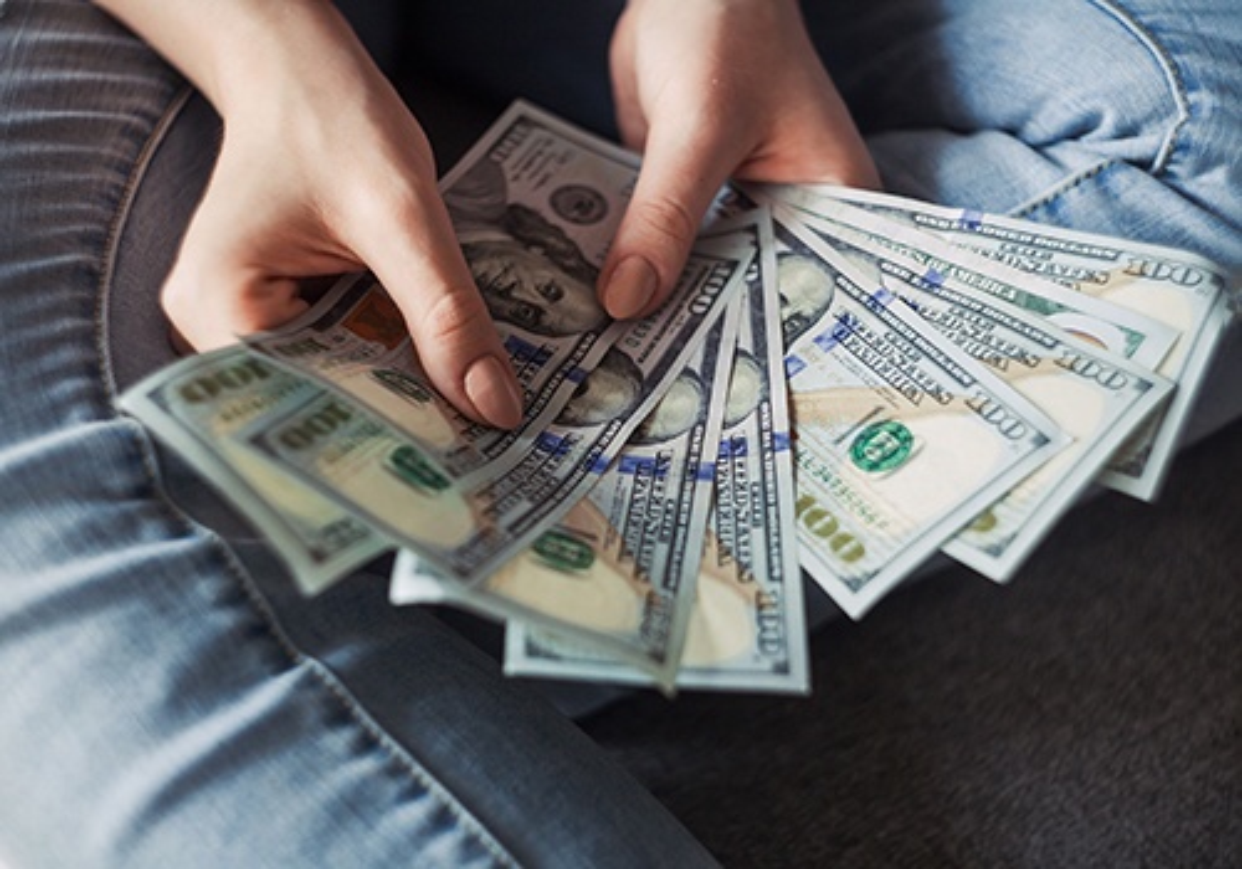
What's the us banknote located at column 542, row 468's width, in millimetres? Answer: 62
Distance of the us banknote located at column 542, row 468 from the lens, in millimetres? Answer: 518
